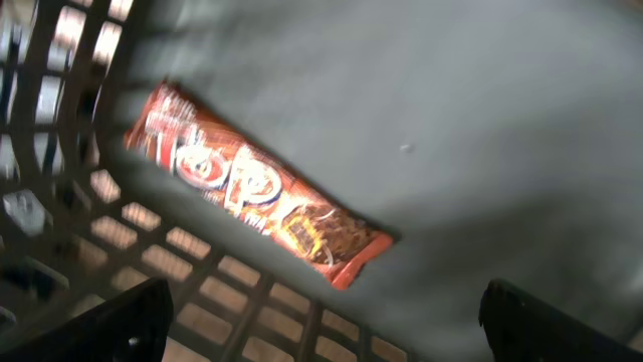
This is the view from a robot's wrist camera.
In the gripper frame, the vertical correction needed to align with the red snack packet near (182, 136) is 1.0 cm up.
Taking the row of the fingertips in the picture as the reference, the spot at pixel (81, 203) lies above it.
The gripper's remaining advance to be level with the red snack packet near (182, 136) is 12.0 cm.
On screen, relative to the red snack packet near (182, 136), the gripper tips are lower.
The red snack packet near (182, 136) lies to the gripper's left.
